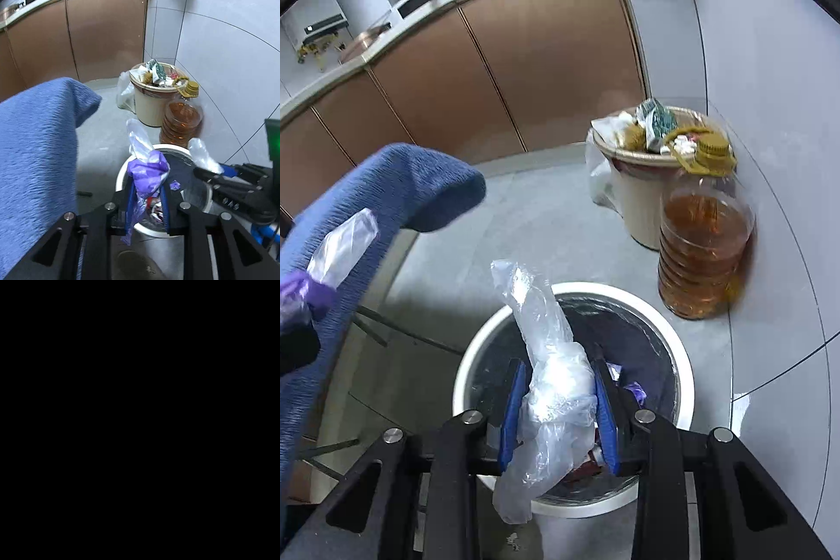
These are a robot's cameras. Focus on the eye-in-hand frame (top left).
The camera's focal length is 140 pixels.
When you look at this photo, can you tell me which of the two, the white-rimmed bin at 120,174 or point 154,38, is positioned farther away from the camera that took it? point 154,38
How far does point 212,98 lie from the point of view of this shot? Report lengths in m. about 0.447 meters
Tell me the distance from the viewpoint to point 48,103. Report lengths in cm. about 17.8 centimeters
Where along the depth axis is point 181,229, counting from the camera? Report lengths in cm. about 6.0 centimeters
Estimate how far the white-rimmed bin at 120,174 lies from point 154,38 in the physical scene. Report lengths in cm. about 65.0 centimeters
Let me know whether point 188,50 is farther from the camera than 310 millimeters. yep
